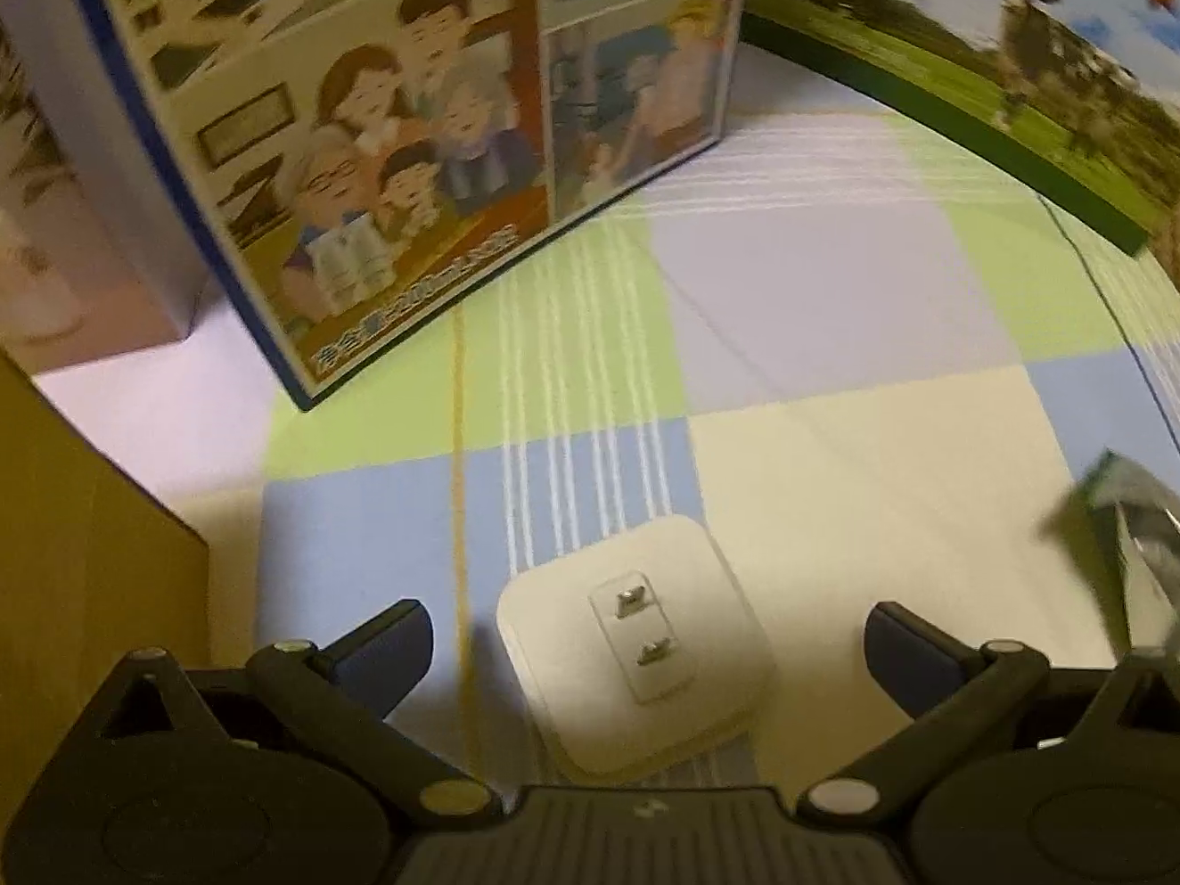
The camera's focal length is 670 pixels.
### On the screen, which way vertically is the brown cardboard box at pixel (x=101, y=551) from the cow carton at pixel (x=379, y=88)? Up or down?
down

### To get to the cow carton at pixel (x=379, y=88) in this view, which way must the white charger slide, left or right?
left

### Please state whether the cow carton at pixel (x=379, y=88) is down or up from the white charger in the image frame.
up

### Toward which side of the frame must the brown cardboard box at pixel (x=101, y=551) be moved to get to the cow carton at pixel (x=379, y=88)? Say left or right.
right

